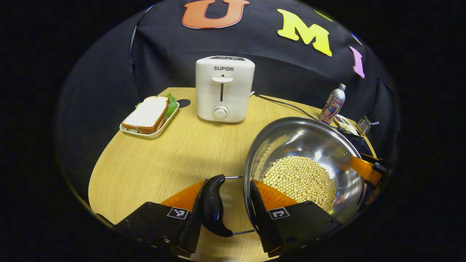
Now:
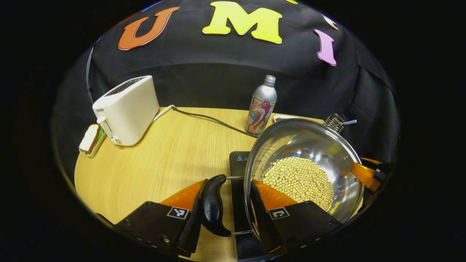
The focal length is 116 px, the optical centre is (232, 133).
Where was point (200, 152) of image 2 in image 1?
hidden
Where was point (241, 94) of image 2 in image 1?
[305, 92]
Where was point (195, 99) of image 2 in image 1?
[266, 90]
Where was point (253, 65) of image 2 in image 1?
[313, 70]
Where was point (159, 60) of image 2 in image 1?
[236, 47]
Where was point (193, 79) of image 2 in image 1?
[268, 72]
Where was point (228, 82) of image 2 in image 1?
[295, 81]
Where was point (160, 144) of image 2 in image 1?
hidden
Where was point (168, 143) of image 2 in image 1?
hidden
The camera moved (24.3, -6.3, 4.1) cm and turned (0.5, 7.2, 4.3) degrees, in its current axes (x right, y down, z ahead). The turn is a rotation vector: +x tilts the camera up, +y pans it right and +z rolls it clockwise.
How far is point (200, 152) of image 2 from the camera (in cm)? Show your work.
Same point in image 1: hidden, so can't triangulate
Depth ≈ 25.5 cm
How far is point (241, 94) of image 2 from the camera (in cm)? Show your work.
Same point in image 1: (305, 92)
Lens distortion: too large to triangulate
Depth ≈ 49.9 cm
